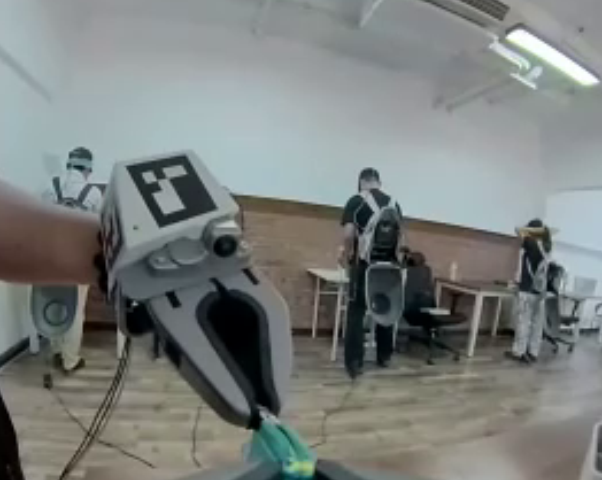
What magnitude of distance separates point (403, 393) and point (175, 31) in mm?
3780

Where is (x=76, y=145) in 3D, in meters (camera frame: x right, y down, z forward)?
(-2.021, -0.900, 2.799)

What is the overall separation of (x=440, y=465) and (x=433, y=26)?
2.915 m

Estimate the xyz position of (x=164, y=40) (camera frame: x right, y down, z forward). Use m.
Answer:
(-1.282, -1.931, 2.980)

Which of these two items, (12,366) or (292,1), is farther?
(292,1)

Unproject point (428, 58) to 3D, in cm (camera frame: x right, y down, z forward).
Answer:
(138.3, -201.3, 350.2)

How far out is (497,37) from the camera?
2.356 meters

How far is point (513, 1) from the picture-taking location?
2.423 meters

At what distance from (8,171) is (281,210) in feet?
7.849

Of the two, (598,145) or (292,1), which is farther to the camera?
(598,145)

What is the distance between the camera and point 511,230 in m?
4.119

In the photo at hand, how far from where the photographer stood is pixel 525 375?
285.0 cm

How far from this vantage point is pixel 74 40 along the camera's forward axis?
2.684 meters

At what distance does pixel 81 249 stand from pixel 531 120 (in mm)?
5380

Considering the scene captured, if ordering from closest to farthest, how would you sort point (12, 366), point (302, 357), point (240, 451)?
1. point (240, 451)
2. point (12, 366)
3. point (302, 357)

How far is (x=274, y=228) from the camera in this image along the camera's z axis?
3492mm

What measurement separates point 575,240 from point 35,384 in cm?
633.5

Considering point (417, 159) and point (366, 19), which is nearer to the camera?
point (366, 19)

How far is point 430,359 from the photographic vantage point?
3142mm

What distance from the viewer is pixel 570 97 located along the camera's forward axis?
366.3 cm

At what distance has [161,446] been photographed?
1455 millimetres

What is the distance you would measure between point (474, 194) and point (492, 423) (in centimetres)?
282.1

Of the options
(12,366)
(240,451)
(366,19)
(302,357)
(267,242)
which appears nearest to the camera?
(240,451)
